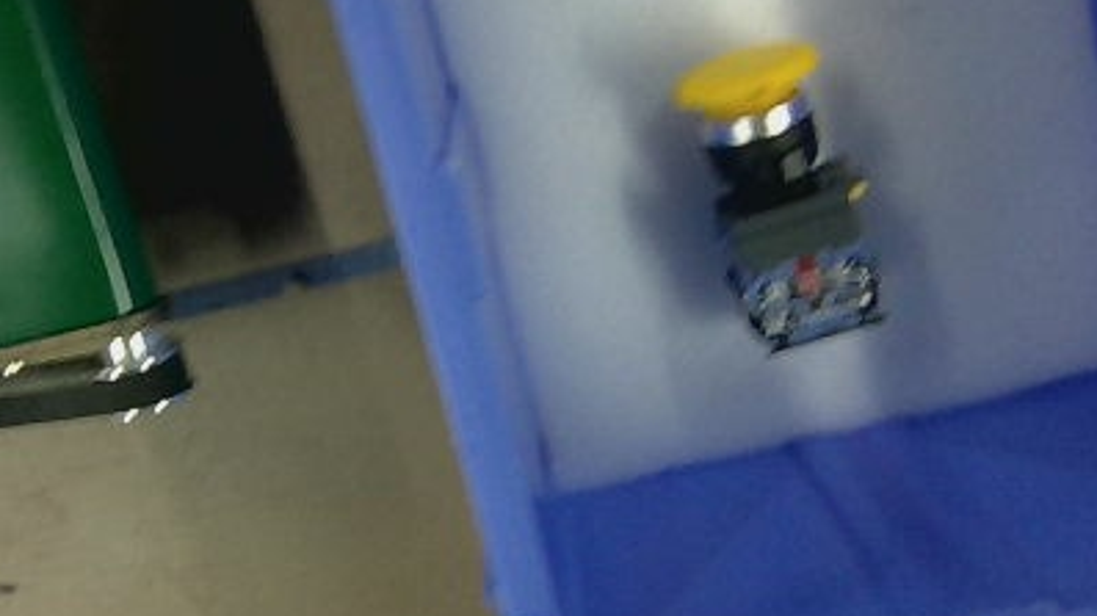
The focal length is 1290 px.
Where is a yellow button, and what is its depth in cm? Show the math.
Position in the image: (747, 81)
Edge pixels: (675, 100), (817, 64)
Apparent size = √((817 − 675)² + (100 − 64)²) = 146 px
Physical size ≈ 3.7 cm
Depth = focal length × physical size ÷ apparent size = 1290 × 3.7 ÷ 146 = 32.7 cm
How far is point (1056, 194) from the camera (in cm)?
36.0
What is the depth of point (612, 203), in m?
0.367
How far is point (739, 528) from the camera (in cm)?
35.0
